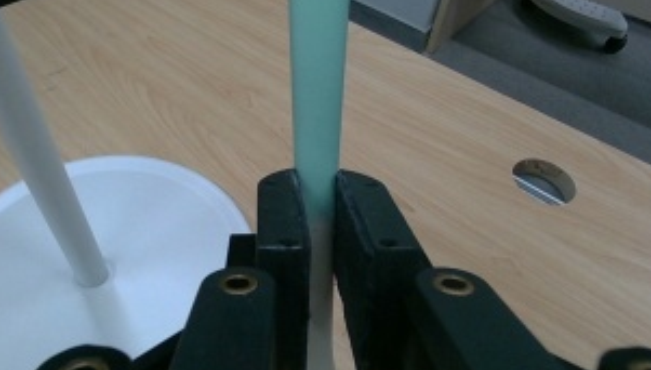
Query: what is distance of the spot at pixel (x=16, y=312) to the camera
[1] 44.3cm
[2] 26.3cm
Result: 2
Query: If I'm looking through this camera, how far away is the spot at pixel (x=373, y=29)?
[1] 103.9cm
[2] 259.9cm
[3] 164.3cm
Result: 3
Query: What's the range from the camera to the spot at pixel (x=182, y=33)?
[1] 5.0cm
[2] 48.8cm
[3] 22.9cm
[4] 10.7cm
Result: 2
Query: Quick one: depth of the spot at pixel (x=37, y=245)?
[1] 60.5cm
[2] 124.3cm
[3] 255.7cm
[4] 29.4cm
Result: 4
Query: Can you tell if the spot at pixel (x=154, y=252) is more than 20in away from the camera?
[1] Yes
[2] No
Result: 2
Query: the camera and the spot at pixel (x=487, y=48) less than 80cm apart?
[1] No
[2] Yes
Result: 1
